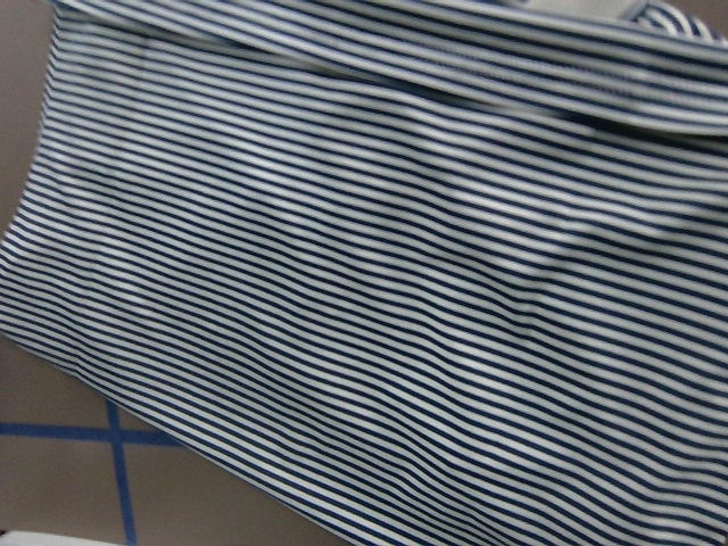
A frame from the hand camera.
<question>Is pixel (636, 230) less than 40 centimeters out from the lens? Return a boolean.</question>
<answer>True</answer>
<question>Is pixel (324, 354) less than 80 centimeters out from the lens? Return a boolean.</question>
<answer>True</answer>
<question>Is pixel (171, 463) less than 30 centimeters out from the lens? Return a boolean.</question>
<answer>False</answer>
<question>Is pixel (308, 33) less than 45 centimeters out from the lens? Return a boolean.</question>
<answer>True</answer>
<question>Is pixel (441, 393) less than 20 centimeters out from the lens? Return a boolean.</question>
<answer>False</answer>
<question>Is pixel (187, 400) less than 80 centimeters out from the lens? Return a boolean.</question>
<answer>True</answer>
